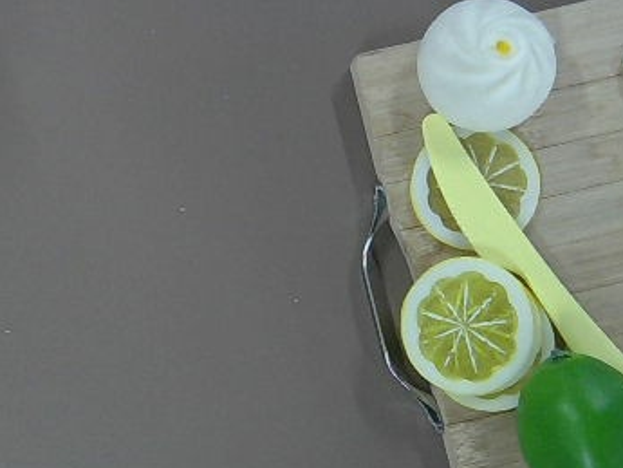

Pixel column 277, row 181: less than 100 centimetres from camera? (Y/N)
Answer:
Y
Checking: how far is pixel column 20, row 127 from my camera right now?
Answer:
39.5 centimetres
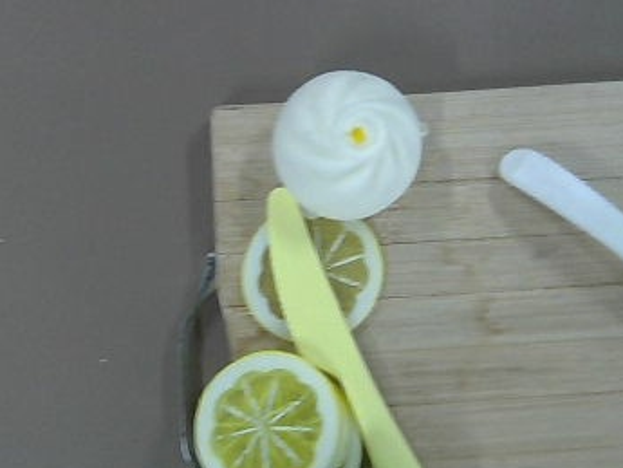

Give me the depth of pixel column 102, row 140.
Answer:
35.9 centimetres
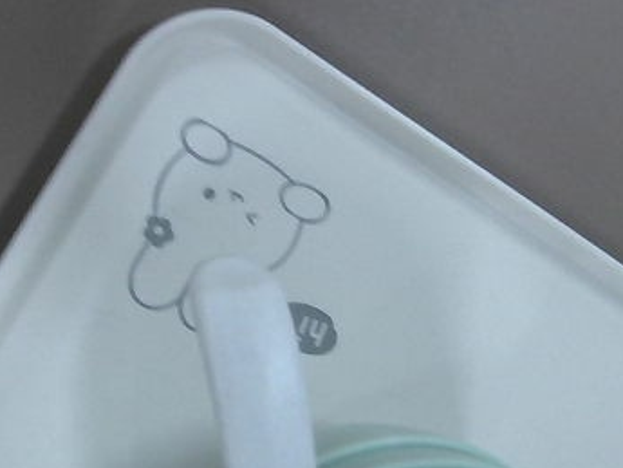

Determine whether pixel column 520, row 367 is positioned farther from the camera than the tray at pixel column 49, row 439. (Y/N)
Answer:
Y
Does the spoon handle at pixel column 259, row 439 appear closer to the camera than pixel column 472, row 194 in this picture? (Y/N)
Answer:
Y
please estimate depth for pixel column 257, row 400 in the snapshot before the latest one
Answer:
33.5 centimetres
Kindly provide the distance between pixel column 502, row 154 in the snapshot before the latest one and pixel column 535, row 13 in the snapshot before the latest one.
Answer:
6.9 centimetres
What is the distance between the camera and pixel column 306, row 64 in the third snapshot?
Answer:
27.7 centimetres
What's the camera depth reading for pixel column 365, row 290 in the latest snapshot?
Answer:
30.2 centimetres
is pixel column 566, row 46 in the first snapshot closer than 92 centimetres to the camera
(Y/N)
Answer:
Y
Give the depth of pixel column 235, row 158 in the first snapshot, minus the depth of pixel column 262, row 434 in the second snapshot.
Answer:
6.5 centimetres
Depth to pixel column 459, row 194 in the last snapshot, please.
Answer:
31.1 centimetres
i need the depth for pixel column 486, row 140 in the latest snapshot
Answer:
31.4 centimetres
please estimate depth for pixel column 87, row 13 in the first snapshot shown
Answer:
40.0 centimetres
